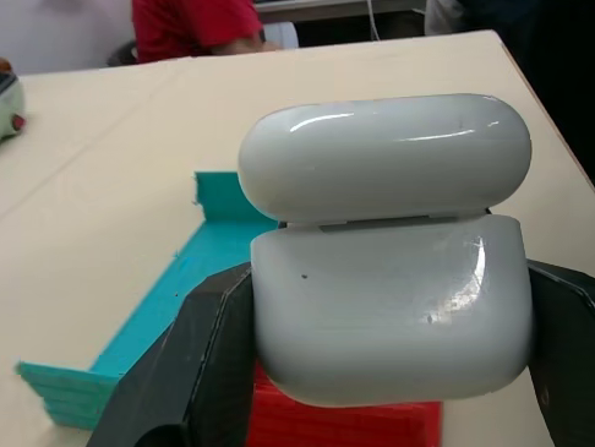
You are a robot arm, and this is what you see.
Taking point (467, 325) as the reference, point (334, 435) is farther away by 3.1 inches.
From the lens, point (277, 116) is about 3.3 inches away.
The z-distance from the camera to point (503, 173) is 3.1 inches.
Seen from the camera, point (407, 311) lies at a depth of 3.2 inches.
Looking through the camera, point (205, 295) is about 3.1 inches away.
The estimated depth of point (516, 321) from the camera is 3.1 inches.
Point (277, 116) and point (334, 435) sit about 4.6 inches from each other.
